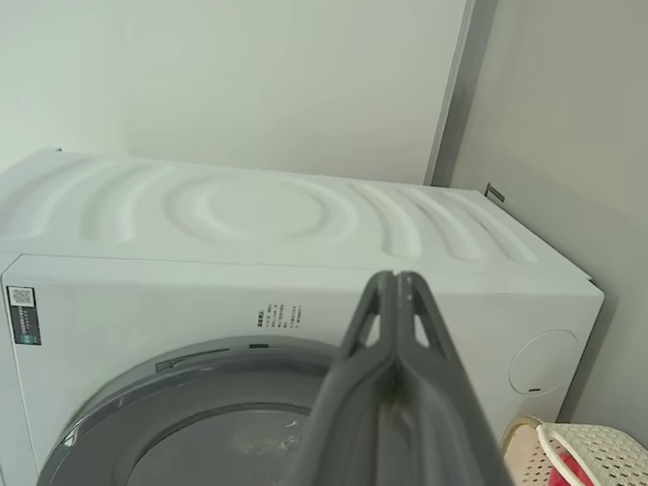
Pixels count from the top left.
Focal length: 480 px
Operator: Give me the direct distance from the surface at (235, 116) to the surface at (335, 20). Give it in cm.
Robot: It's about 21 cm.
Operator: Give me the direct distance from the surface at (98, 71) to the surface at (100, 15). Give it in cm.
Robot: It's about 8 cm.
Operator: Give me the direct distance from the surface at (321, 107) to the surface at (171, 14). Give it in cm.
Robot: It's about 24 cm.
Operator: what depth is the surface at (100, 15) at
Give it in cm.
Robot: Roughly 69 cm.
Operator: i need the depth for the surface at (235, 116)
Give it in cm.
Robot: It's 75 cm away.
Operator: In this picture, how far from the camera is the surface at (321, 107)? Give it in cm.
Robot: It's 75 cm away.
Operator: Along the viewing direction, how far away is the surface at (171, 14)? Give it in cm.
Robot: Roughly 69 cm.
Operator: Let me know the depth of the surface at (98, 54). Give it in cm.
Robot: It's 71 cm away.
